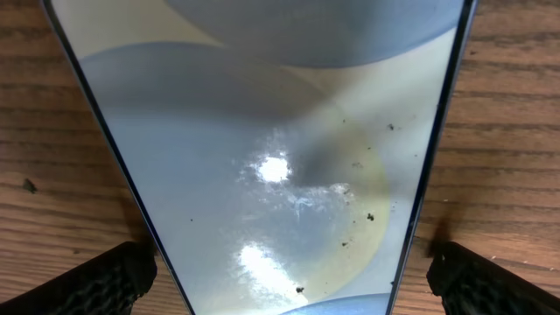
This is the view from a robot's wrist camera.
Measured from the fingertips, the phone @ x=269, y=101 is 5.6 centimetres away.
